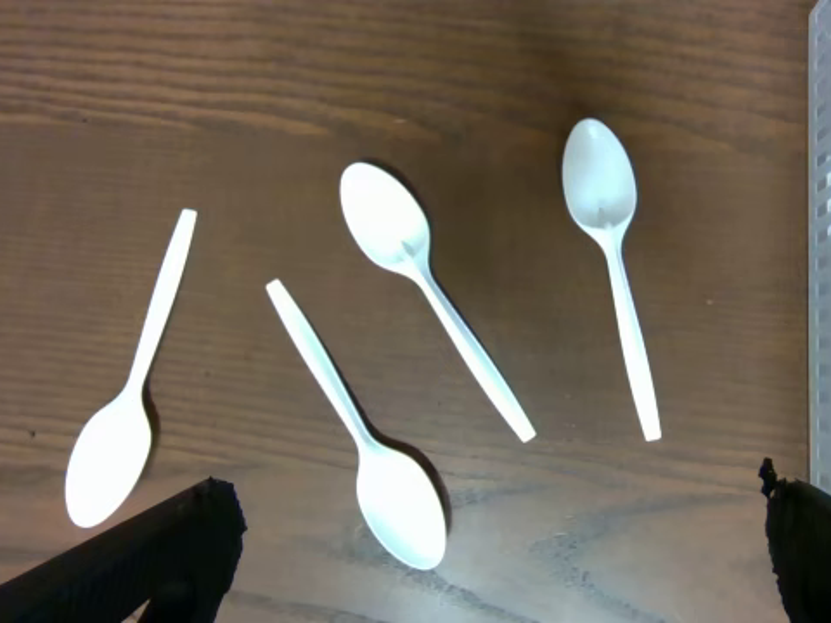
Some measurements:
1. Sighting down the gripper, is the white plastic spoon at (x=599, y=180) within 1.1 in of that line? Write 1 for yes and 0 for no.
0
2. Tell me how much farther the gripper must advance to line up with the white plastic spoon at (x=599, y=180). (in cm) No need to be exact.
Around 22 cm forward.
